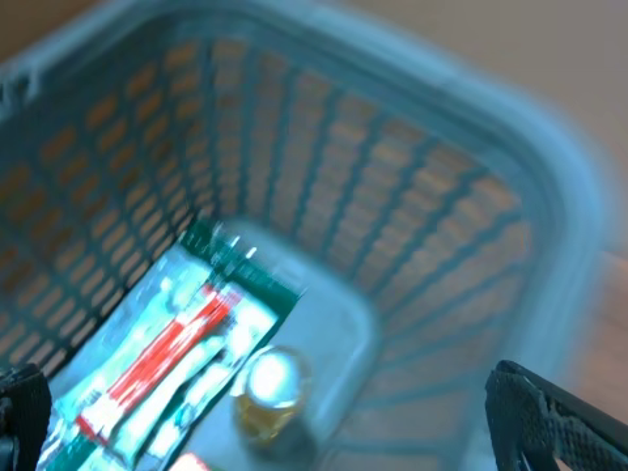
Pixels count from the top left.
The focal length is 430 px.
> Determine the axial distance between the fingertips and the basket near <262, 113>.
27.4 centimetres
